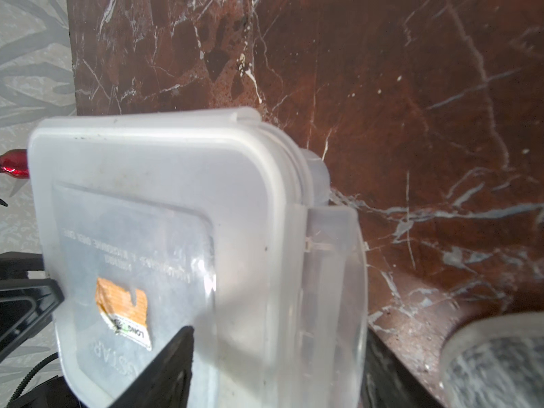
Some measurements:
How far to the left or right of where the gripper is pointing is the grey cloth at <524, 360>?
8.8 cm right

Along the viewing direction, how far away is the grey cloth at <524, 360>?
8.1 cm

